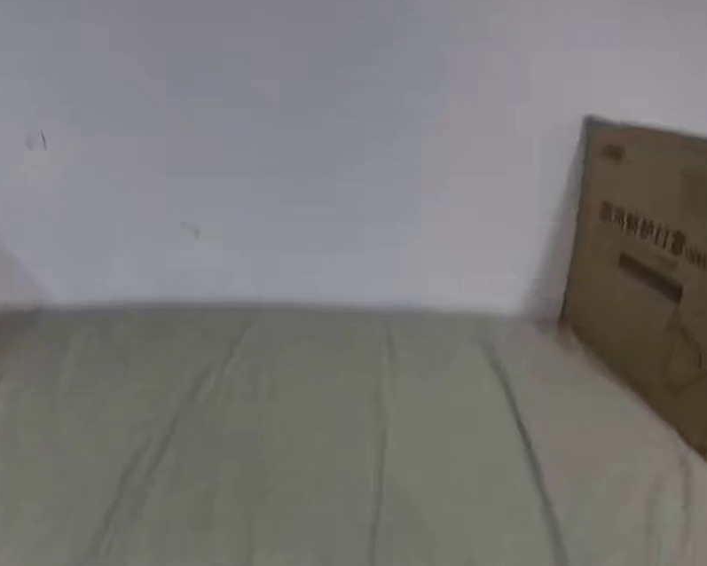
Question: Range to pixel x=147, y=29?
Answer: Roughly 92.2cm.

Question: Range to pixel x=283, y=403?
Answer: Roughly 71.6cm.

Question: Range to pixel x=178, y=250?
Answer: Roughly 107.2cm.

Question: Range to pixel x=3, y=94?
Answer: Roughly 88.6cm.

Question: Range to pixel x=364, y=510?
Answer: Roughly 52.1cm.

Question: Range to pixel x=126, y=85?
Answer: Roughly 94.8cm.

